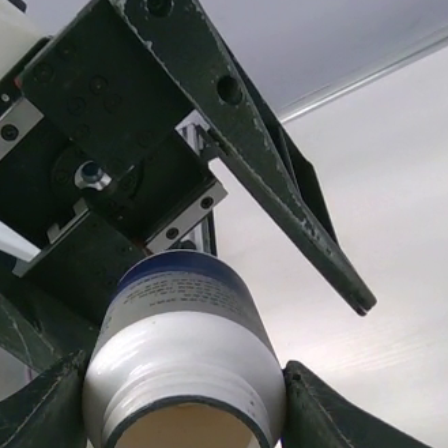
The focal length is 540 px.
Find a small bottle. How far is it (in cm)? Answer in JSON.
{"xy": [183, 399], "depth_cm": 10.5}
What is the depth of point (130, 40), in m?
0.169
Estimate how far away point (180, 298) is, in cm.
13.4
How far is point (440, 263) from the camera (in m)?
0.515
